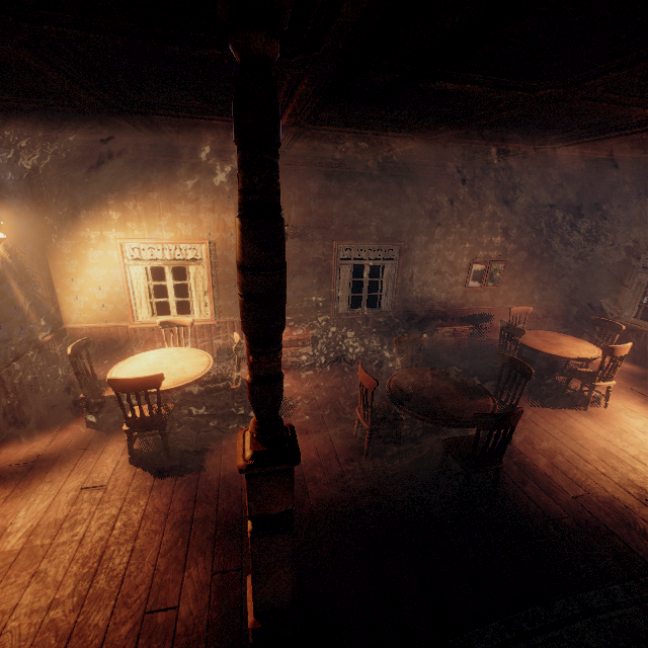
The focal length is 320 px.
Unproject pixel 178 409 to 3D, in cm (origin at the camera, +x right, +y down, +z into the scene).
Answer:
(-226, 133, 504)

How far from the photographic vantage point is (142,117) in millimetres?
3574

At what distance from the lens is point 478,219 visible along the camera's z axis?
728 cm

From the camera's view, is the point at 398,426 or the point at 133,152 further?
the point at 133,152

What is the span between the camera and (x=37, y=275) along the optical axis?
5352 mm

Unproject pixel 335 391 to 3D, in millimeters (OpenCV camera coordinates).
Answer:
(209, 1206, 5805)

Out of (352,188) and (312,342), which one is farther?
(312,342)

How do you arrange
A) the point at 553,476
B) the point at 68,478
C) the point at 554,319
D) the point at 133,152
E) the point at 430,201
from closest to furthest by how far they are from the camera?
the point at 68,478
the point at 553,476
the point at 133,152
the point at 430,201
the point at 554,319

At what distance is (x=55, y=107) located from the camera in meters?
3.29

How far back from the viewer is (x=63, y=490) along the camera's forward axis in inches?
143

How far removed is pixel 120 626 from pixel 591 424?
6396 millimetres

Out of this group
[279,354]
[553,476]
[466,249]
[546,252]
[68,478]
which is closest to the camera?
[279,354]

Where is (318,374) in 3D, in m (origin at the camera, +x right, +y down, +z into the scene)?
(-0.11, 0.99, 6.39)

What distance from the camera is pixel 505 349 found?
19.8 ft

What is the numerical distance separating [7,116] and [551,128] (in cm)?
606

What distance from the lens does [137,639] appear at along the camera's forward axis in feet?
7.93

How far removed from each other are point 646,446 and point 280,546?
18.2 ft

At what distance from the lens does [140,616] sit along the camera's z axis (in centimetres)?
255

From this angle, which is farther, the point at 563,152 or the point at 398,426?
the point at 563,152

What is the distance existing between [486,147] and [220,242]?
465 cm

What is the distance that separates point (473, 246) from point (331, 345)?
3996 millimetres

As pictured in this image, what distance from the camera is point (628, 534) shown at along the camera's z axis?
3344 mm

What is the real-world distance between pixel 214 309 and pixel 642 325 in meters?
9.23
